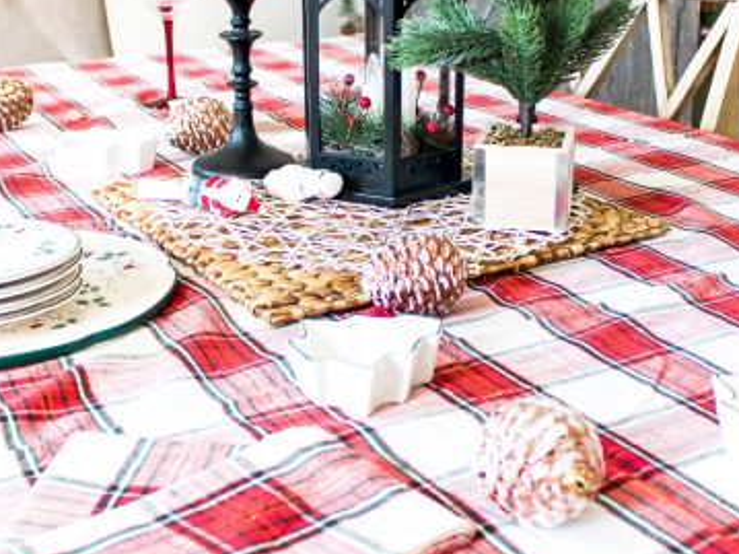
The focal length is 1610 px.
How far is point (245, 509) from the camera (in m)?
0.877
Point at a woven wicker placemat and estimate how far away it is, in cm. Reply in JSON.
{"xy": [353, 231], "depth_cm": 125.9}
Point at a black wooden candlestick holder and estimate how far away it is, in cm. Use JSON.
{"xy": [243, 130], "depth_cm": 141.2}
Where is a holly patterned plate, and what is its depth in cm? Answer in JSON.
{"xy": [15, 344], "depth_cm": 105.8}
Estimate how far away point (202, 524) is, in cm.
86.4
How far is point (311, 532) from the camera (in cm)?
86.5
